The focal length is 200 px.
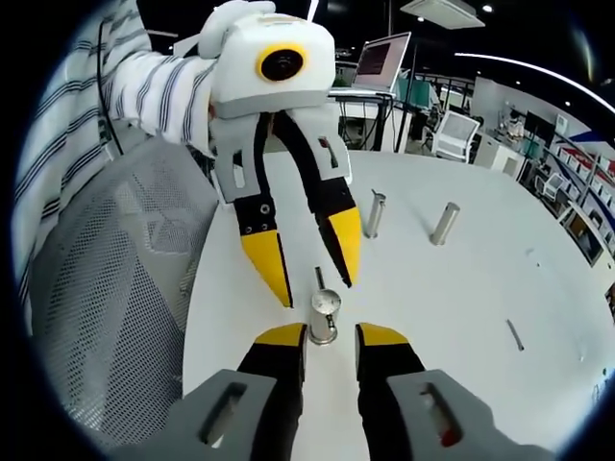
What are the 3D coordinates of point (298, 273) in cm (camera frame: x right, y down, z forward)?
(-2.5, 4.2, 22.1)

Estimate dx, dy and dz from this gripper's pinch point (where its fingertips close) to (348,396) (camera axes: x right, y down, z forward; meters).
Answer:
(0.018, 0.069, 0.001)

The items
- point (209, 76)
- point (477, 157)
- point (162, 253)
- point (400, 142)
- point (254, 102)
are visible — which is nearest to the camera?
point (254, 102)

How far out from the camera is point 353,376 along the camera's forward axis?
13.9 centimetres

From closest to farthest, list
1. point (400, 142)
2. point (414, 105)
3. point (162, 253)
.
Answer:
1. point (162, 253)
2. point (414, 105)
3. point (400, 142)

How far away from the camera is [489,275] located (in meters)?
0.220

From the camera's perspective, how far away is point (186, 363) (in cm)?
13.0

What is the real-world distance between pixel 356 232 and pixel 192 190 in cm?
28.4

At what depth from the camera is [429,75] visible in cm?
350.4

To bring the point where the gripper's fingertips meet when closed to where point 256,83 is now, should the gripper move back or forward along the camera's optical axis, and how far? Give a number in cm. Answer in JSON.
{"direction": "back", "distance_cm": 3.9}

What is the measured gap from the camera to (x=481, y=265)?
23.4 cm

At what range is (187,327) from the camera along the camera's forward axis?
0.157 meters

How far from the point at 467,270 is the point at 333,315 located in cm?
21.9

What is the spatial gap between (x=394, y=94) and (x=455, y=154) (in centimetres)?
186.8

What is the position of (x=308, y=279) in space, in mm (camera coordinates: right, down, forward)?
(-13, 48, 215)

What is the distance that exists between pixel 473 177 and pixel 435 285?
1.725 ft

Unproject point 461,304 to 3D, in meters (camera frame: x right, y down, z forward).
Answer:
(0.166, 0.082, 0.189)

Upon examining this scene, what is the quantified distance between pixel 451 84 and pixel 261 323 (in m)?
6.242

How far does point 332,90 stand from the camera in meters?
0.457

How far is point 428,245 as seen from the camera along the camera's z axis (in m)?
0.262

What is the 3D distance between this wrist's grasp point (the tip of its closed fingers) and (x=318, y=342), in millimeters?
49

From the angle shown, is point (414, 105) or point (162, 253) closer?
point (162, 253)

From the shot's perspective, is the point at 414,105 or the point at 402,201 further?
the point at 414,105

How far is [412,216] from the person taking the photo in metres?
0.313

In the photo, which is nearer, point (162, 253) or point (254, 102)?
point (254, 102)

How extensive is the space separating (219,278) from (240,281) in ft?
0.090

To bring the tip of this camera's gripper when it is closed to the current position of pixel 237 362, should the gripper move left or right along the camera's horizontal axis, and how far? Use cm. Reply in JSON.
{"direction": "left", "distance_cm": 7.6}
